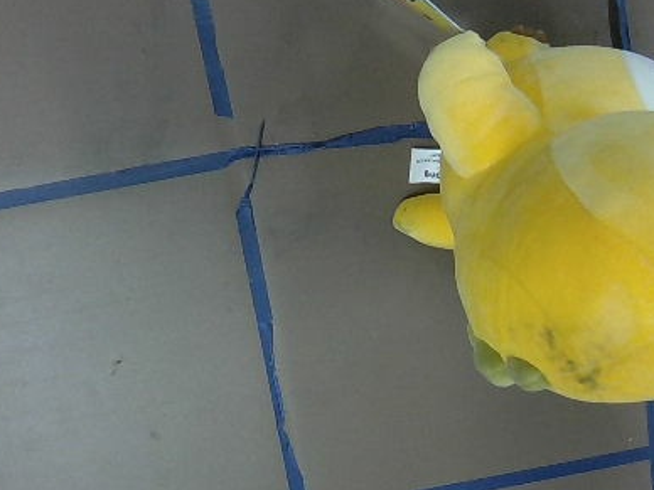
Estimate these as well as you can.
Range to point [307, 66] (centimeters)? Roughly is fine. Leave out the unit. 45
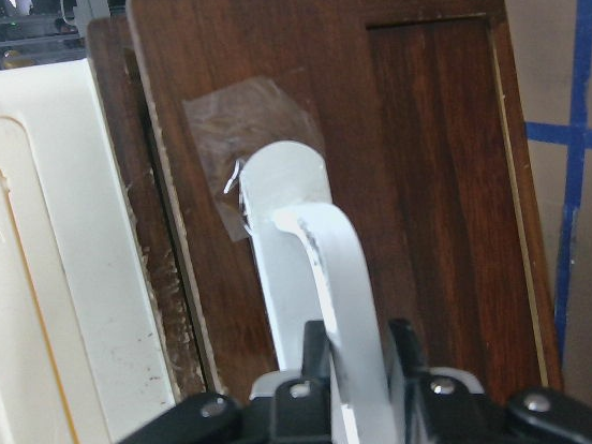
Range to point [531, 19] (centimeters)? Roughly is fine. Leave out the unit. 24
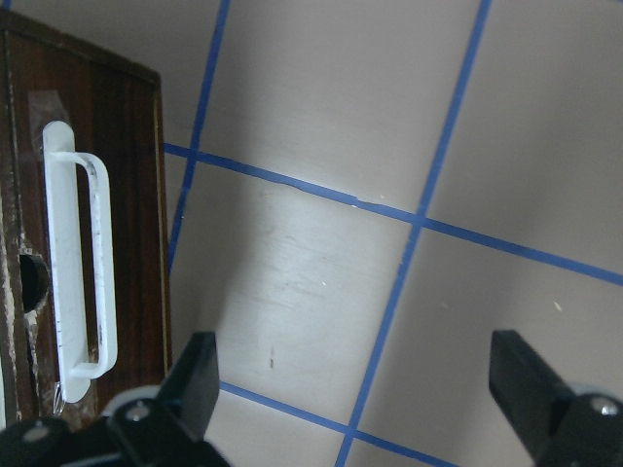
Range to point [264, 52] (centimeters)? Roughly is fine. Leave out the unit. 44
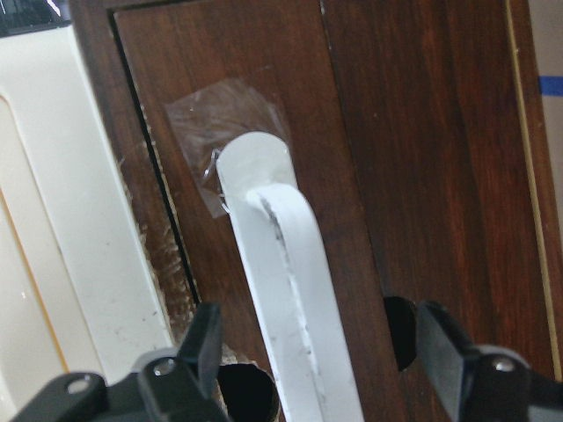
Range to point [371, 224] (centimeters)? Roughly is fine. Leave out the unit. 19
